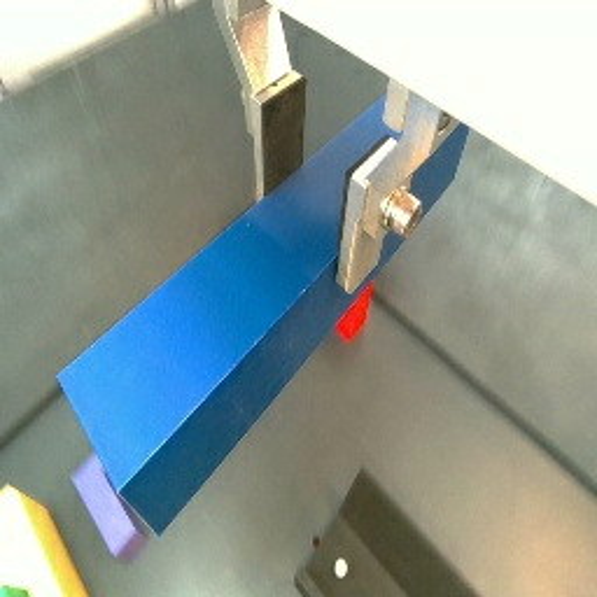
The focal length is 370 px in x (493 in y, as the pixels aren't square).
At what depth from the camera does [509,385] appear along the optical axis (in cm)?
36.9

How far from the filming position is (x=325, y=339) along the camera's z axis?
41.2cm

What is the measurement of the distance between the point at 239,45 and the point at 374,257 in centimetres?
7.7

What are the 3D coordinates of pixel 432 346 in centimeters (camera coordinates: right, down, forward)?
(15.6, 3.8, 40.4)

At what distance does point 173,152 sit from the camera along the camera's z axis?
0.43m

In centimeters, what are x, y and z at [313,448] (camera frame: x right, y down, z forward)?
(2.2, 10.8, 35.6)

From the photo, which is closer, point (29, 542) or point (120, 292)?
point (29, 542)

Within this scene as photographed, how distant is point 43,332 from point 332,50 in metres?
0.39

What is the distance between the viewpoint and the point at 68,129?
0.37 meters

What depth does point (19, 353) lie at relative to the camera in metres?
0.36

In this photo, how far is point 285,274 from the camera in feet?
0.45

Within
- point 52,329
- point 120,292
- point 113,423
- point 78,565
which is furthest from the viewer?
point 120,292

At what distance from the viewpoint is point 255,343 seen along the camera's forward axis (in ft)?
0.40

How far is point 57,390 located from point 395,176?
15.65 inches

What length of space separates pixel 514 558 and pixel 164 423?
0.34m

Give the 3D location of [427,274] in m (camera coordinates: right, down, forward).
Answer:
(0.153, -0.023, 0.408)

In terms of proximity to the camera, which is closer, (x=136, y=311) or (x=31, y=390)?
(x=136, y=311)

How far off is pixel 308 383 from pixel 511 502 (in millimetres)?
206

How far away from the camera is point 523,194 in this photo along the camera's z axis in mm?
346

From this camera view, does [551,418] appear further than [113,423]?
Yes

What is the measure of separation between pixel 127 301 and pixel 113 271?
0.03 metres

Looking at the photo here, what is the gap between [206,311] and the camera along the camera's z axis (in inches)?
5.04

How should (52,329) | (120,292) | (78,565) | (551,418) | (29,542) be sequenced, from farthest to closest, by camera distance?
(120,292)
(52,329)
(551,418)
(78,565)
(29,542)
